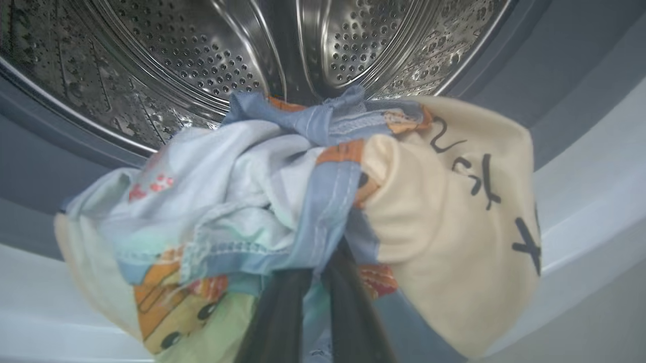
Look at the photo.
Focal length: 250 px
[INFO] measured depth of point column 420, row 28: 36.3 centimetres
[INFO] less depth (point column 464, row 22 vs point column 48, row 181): Point column 48, row 181
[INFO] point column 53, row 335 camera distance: 12.6 centimetres
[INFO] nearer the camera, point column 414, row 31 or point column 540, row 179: Point column 540, row 179
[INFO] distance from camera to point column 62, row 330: 12.8 centimetres
